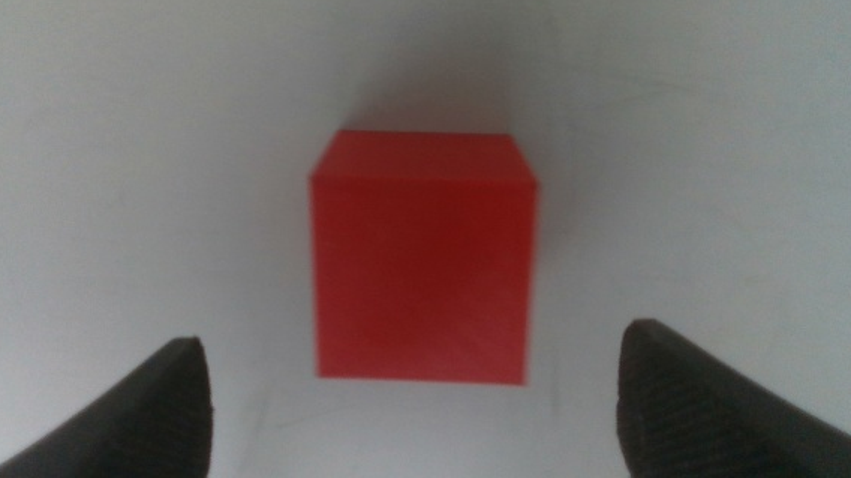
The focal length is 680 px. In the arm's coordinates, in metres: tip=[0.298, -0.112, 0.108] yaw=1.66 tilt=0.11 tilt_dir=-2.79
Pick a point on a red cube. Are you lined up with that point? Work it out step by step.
Red cube: pixel (424, 256)
Going straight down, the gripper lands at: (425, 311)
Gap right in the image ≈ 0.000 m
Gap up in the image ≈ 0.012 m
Image right, in the arm's axes = (cos(yaw), sin(yaw)) = (cos(1.66), sin(1.66)) = (-0.089, 0.996)
Image up, in the arm's axes = (-sin(yaw), cos(yaw)) = (-0.996, -0.089)
Move = gap right × image right + gap up × image up = 0.000 × (-0.089, 0.996) + 0.012 × (-0.996, -0.089) = (-0.012, -0.001) m
Target = tip + move = (0.298, -0.112) + (-0.012, -0.001) = (0.286, -0.113) m
Length of the move = √((-0.012)² + (-0.001)²) = 0.012 m
Lined up (within 0.02 m)? 0.012 < 0.02, so yes
